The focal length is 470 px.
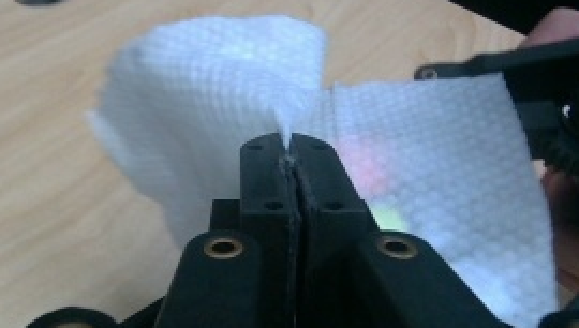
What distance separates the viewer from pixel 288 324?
83 mm

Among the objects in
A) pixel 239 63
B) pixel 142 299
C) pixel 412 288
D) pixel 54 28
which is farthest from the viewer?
pixel 54 28

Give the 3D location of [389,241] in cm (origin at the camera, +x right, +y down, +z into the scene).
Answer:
(1.5, 1.2, 7.6)

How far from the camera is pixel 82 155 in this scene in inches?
10.12

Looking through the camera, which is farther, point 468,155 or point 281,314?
point 468,155

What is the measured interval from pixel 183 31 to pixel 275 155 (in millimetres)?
69

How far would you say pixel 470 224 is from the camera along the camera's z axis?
108 millimetres

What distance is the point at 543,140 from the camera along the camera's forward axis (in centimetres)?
15.5

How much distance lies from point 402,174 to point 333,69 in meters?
0.234

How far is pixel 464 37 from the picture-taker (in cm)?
39.9

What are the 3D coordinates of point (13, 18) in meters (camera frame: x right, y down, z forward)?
(-0.205, -0.109, 0.325)

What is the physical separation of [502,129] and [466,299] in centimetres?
7.0

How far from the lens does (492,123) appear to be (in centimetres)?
12.4

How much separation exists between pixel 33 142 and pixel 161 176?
0.469 ft

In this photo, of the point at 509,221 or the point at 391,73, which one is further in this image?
the point at 391,73

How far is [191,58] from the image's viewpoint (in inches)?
5.33

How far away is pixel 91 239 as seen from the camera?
0.740 feet

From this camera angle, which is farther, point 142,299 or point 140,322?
point 142,299

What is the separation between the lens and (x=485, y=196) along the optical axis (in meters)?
0.112

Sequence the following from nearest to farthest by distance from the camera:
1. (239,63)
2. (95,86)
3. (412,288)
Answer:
(412,288), (239,63), (95,86)

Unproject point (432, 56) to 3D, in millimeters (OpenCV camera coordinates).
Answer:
(109, -84, 374)

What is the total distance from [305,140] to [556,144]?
0.088 metres
